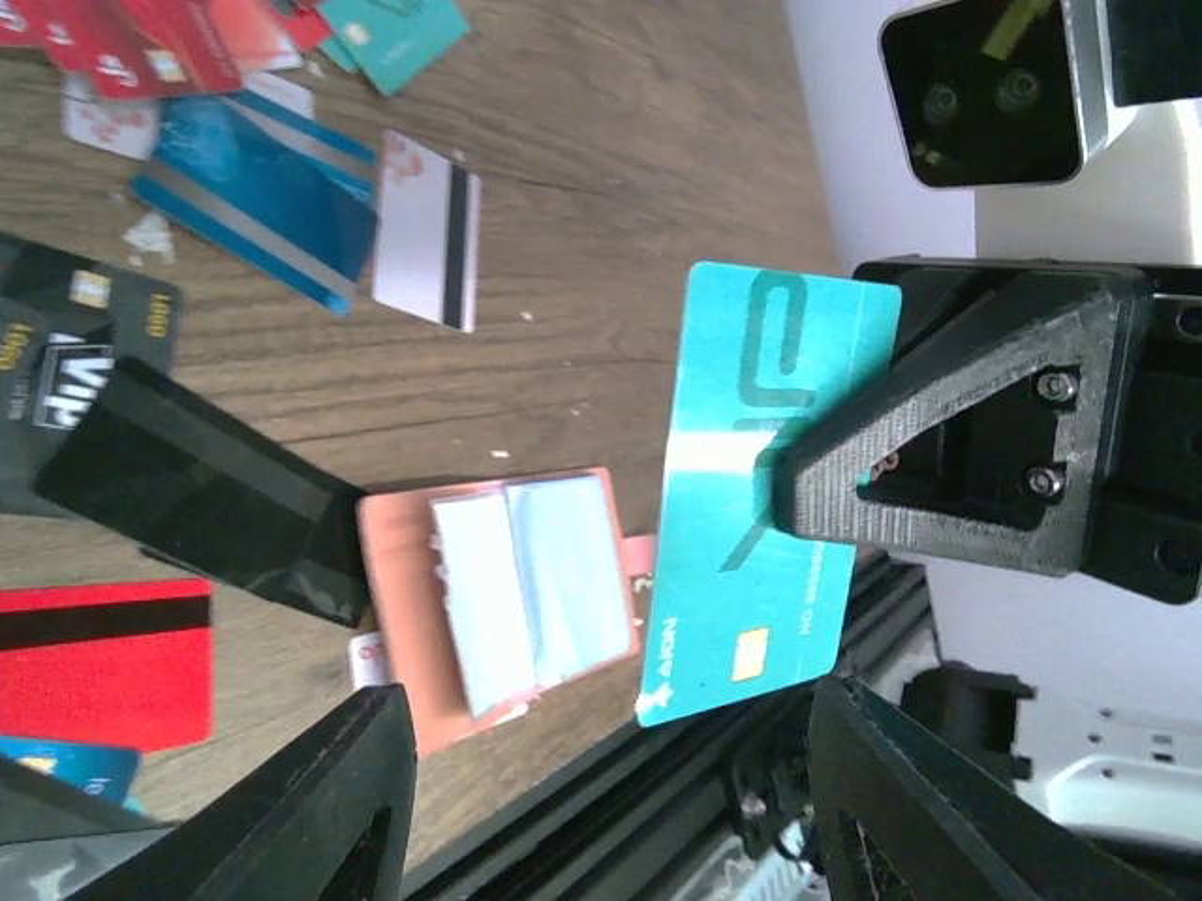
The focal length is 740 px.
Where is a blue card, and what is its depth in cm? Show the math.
Location: (748, 599)
Opposite edges: (741, 700), (796, 275)
Size in the image = √((796 - 741)² + (700 - 275)²) = 429 px
Actual size ≈ 8.4 cm
Distance from the camera = focal length × actual size / size in the image = 740 × 8.4 / 429 = 14.5 cm
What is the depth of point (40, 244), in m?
0.23
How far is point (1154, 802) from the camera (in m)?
0.37
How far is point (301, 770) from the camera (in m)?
0.07
